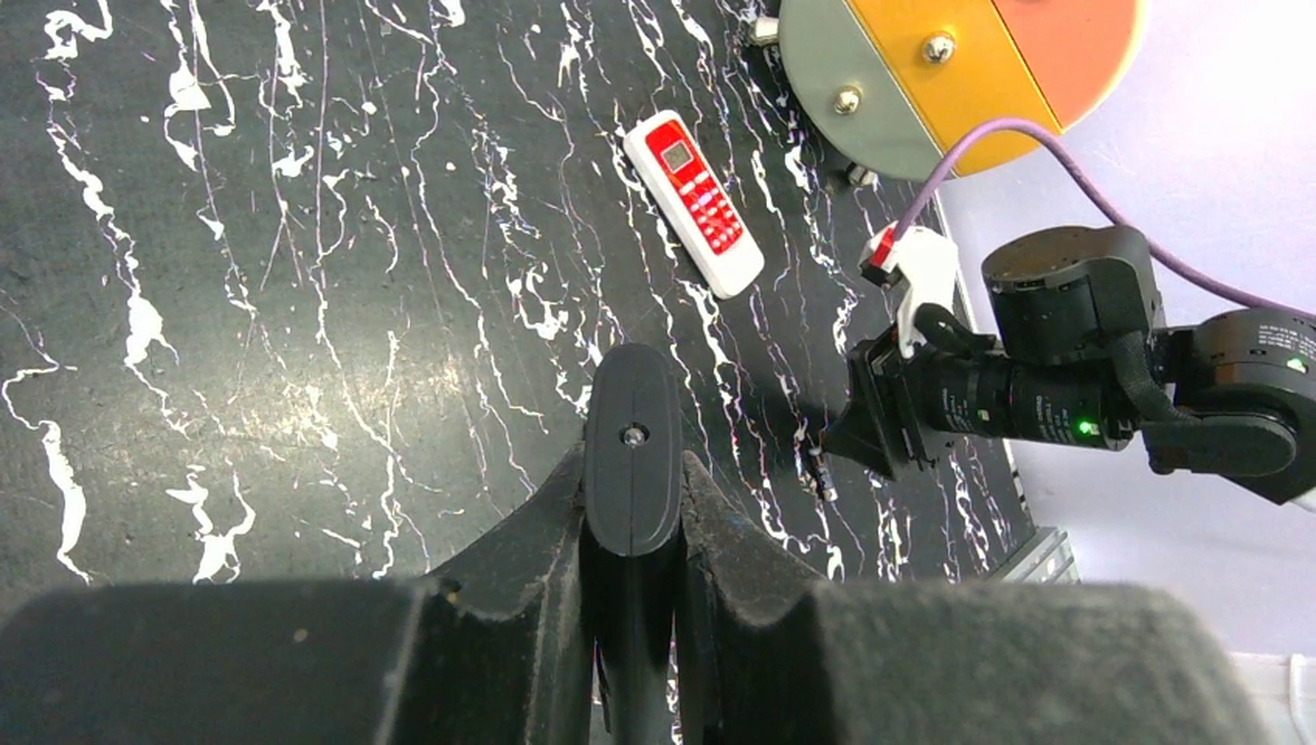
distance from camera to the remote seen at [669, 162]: 456 millimeters
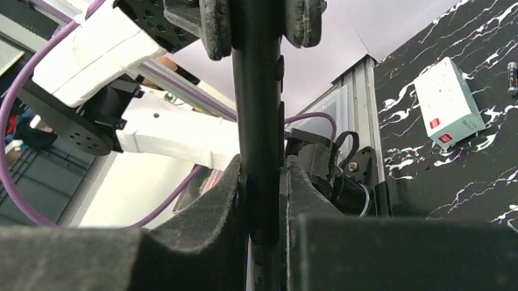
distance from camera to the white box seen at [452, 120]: 434 millimeters
